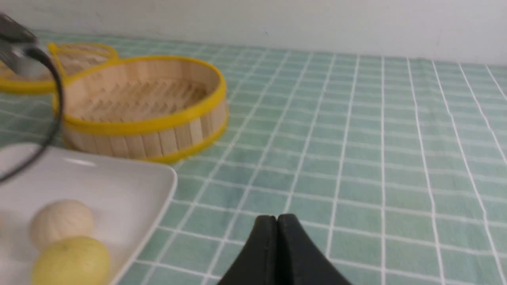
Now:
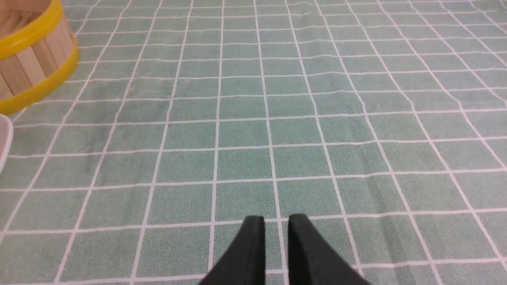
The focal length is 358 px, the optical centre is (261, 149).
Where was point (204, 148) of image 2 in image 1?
[320, 224]
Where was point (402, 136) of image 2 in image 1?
out of view
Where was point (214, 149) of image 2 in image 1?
[329, 227]
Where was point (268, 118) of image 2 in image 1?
[384, 208]
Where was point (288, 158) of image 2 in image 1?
[400, 253]
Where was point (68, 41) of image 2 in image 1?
[223, 112]
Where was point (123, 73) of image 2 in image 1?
[260, 142]
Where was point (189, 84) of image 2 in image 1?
[313, 162]
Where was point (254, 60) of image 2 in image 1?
[375, 148]
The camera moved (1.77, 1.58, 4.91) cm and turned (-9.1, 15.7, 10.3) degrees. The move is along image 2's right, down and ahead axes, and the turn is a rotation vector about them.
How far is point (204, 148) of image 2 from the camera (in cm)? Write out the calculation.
Match in image 1: (320, 224)
Lens distortion: small
With the camera's turn undone = (320, 224) rotated by (9.1, -15.7, -10.3) degrees = (228, 163)
Disparity in x = 228 - 204 = 24 px
Pixels from centre = 228 - 261 = -33 px
Depth = (focal length · move right - pixels from centre · move ahead) / disparity = (358 · 1.77 - (-33) · 4.91) / 24 = (633.66 - (-162.03)) / 24 = 795.69 / 24 = 33.2 cm
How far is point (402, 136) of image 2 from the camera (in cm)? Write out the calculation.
Match in image 1: out of view, so can't triangulate
Estimated depth ≈ 33.5 cm
